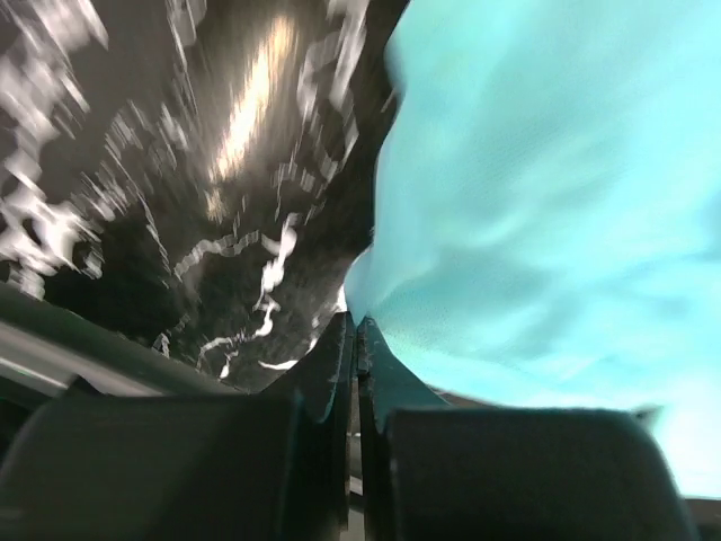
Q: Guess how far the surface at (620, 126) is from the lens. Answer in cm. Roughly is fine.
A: about 16 cm
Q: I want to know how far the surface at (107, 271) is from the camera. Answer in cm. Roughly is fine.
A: about 19 cm
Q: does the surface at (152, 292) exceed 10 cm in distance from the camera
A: yep
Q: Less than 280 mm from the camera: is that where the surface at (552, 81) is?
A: yep
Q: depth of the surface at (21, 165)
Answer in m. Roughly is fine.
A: about 0.17 m
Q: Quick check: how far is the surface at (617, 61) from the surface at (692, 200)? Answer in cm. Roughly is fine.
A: about 6 cm
